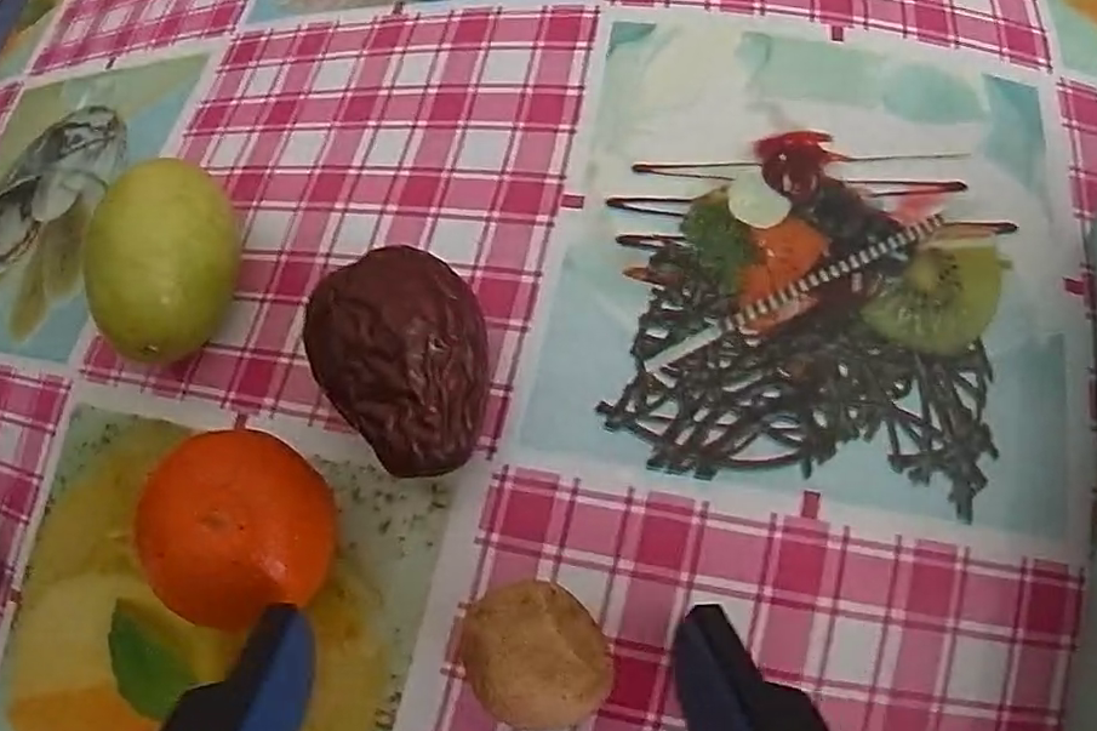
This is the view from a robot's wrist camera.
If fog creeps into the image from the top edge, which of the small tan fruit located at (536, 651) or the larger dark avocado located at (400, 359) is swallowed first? the larger dark avocado
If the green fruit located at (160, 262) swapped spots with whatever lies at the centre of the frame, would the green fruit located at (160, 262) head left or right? right
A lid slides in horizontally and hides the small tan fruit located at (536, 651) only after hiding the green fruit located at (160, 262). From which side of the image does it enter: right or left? left
